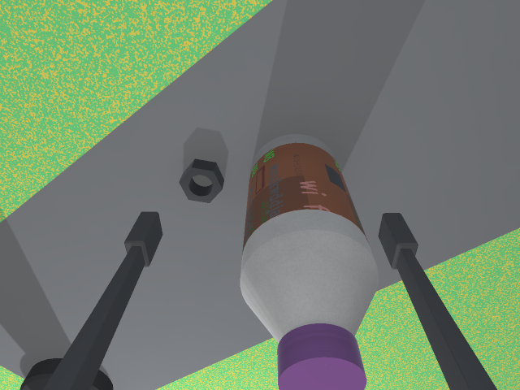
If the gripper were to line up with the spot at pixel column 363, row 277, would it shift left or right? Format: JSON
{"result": "right"}
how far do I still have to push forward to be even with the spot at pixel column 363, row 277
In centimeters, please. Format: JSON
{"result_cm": 1.9}
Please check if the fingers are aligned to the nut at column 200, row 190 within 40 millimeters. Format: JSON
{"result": false}
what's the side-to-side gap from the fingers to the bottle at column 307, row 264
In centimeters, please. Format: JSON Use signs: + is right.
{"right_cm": 1.5}
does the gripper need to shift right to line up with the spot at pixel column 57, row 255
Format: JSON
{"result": false}
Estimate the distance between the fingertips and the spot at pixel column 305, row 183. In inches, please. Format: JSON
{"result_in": 2.9}
